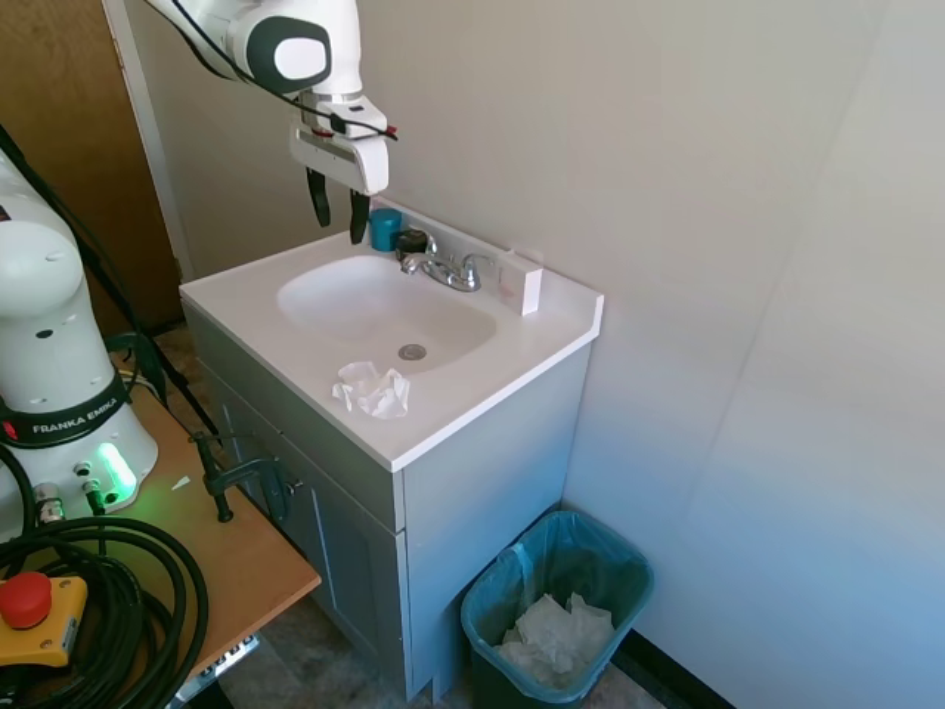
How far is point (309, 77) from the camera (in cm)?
71.0
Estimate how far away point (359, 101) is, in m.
0.796
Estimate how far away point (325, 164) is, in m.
0.853
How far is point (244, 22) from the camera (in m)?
0.668
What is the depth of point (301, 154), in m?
0.885
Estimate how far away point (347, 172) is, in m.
0.822
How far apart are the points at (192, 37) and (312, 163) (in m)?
0.216
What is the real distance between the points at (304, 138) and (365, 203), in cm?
13.5
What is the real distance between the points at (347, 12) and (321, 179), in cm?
24.9
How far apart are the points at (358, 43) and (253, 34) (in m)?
0.149
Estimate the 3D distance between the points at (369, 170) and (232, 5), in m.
0.245
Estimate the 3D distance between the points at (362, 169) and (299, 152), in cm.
16.3
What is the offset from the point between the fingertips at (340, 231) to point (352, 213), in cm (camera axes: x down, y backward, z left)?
-1.4, 6.0, -3.2
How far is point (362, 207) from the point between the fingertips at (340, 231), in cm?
8.2
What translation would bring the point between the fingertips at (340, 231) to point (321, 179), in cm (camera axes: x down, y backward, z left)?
-7.6, 2.3, 2.5
